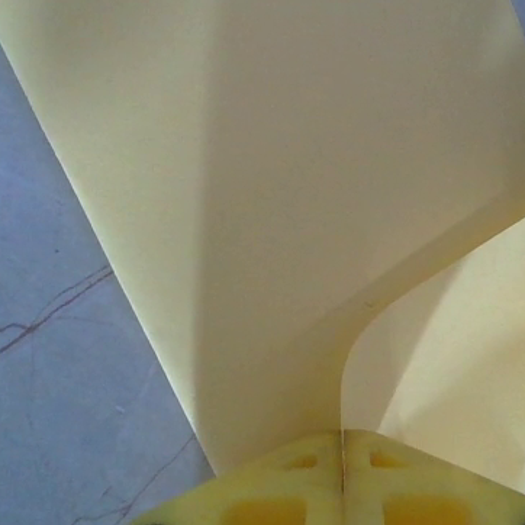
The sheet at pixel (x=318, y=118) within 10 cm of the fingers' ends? Yes.
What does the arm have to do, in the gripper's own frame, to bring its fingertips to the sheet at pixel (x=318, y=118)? 0.4 cm to the left, 4.9 cm up, 3.1 cm forward.
